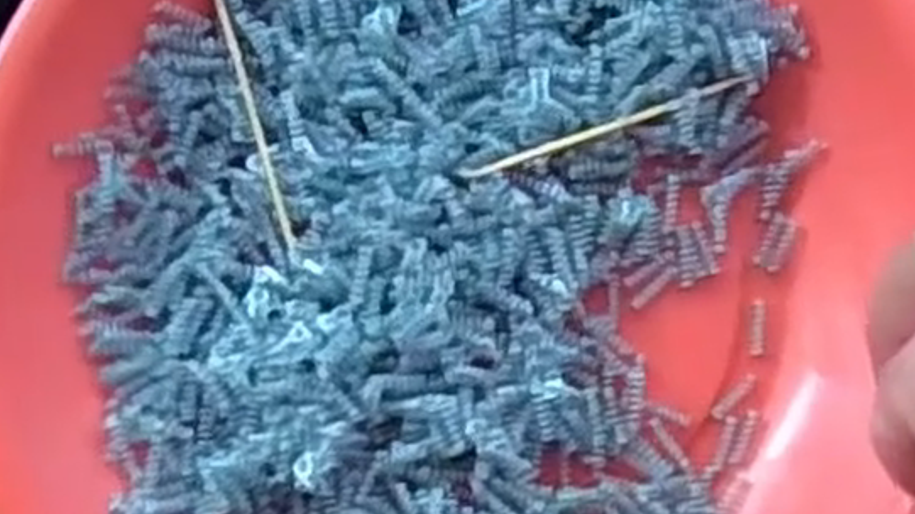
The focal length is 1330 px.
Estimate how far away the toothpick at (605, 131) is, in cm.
26.3
